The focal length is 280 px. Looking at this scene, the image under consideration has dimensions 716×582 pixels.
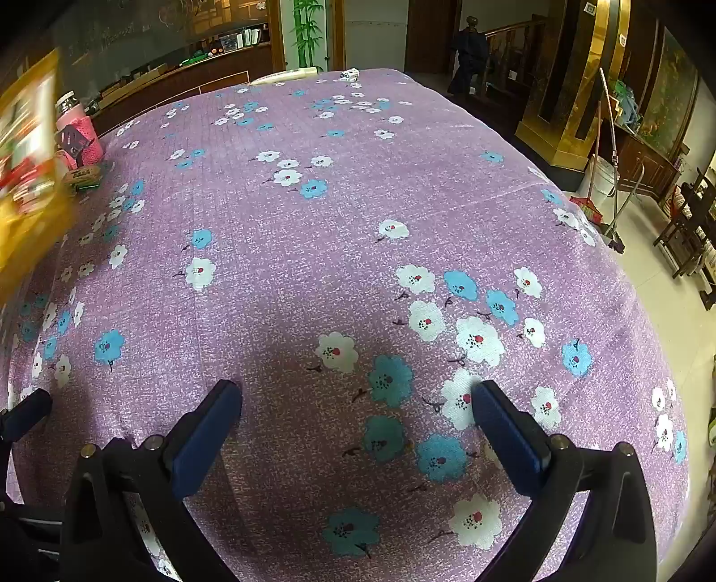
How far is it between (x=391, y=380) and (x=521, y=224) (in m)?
0.147

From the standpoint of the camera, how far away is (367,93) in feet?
1.072

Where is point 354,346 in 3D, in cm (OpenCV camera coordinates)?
(-0.1, 2.0, 12.4)

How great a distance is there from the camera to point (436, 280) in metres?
0.142

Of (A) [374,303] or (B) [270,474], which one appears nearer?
(B) [270,474]

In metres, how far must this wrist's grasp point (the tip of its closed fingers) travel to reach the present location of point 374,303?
0.037

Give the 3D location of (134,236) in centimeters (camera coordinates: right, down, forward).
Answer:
(-18.6, -5.5, 17.0)

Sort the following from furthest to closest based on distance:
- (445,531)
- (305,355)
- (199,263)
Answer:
(199,263)
(305,355)
(445,531)

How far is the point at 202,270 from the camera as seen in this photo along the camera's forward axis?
0.489 ft

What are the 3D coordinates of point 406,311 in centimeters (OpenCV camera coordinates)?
(2.4, 0.5, 13.3)

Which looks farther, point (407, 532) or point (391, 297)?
point (391, 297)

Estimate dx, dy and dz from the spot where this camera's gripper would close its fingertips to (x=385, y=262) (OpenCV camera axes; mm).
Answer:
(15, -58, 21)

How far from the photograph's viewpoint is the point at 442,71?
3.166 metres

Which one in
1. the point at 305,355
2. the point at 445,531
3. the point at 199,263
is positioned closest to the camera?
the point at 445,531

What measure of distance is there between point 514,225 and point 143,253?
0.273 m

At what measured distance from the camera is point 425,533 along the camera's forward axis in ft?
0.252

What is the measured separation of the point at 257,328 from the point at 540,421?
14.3 centimetres

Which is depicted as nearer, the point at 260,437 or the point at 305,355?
the point at 260,437

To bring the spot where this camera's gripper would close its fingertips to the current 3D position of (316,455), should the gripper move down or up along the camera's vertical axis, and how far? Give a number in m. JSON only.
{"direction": "down", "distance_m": 0.025}

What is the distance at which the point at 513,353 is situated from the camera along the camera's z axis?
0.118 metres

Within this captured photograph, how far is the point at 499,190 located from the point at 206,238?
0.737 feet

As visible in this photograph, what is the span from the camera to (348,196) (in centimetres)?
18.4

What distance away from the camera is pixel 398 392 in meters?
0.112

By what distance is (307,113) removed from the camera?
282 millimetres

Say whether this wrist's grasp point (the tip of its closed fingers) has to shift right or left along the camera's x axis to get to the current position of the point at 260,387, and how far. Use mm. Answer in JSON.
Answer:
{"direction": "left", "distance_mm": 44}

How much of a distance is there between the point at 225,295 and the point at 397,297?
92mm

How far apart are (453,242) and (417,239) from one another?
2.2 centimetres
